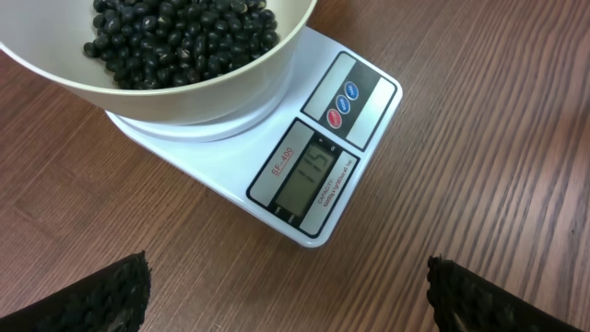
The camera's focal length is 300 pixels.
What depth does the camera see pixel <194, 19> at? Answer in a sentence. The depth of pixel <194, 19> is 19.4 cm.
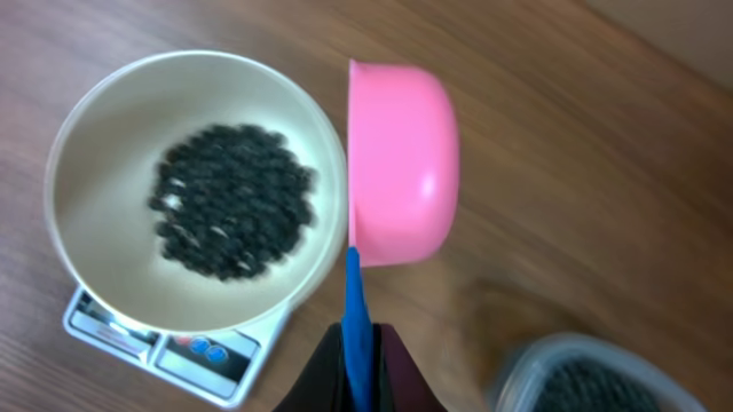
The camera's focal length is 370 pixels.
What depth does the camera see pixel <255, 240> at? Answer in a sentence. The depth of pixel <255, 240> is 27.3 cm.
